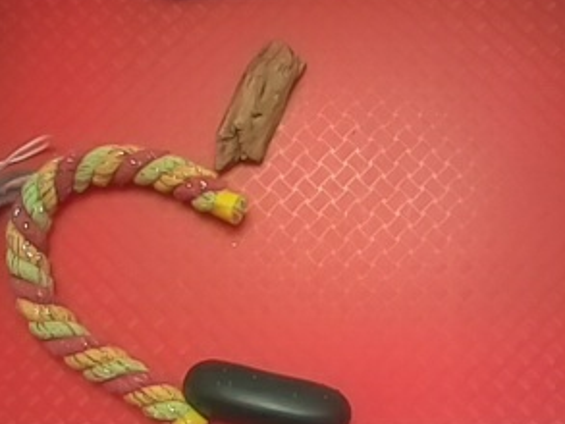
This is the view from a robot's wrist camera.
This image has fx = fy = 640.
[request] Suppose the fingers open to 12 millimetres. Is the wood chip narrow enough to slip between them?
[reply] No.
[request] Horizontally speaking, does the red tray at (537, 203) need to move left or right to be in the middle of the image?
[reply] Left.
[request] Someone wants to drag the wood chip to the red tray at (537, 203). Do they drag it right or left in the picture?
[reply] Right.
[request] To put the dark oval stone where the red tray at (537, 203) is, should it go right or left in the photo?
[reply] Right.
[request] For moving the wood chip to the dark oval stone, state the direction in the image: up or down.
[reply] Down.
